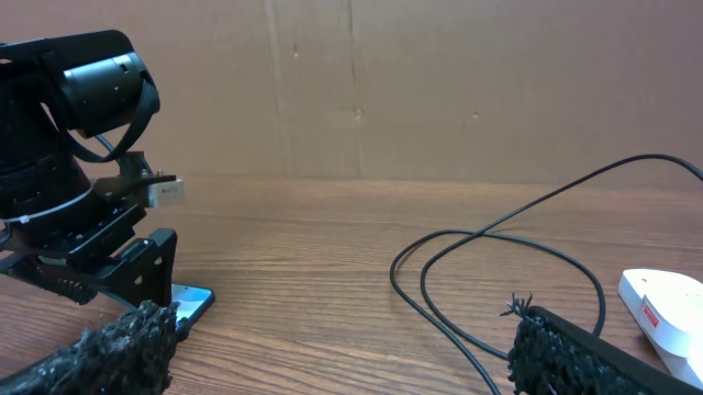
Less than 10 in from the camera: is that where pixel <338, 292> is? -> Nope
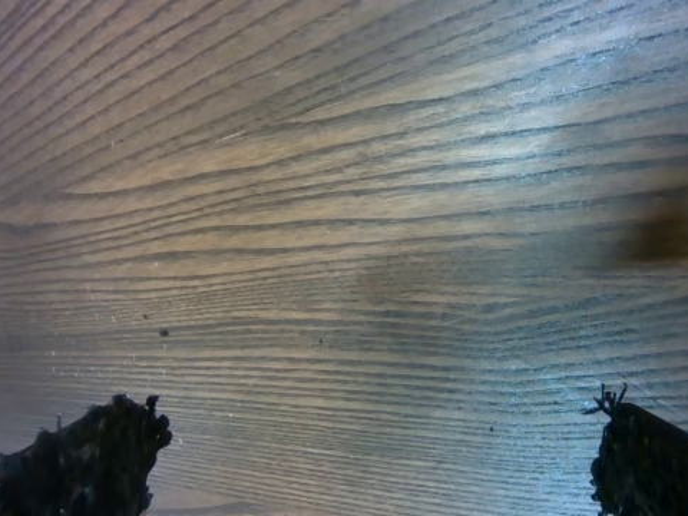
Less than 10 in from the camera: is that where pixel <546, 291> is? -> Yep
